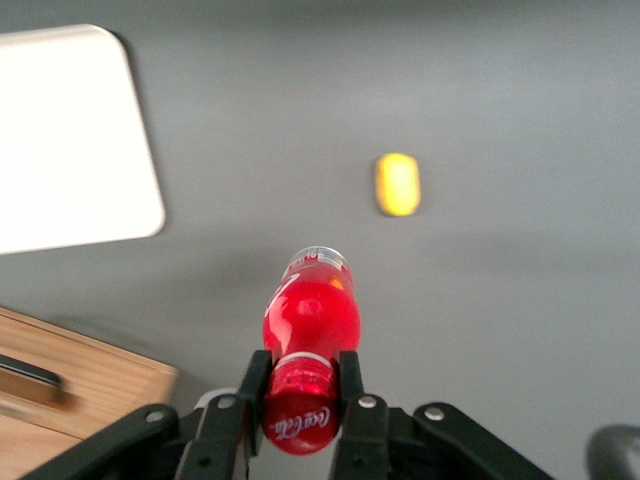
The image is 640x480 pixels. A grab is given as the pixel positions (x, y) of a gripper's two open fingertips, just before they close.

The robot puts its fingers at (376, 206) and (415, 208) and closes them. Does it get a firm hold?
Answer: Yes

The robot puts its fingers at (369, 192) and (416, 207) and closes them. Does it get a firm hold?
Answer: Yes

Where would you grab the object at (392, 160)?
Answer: [[363, 188], [427, 193]]

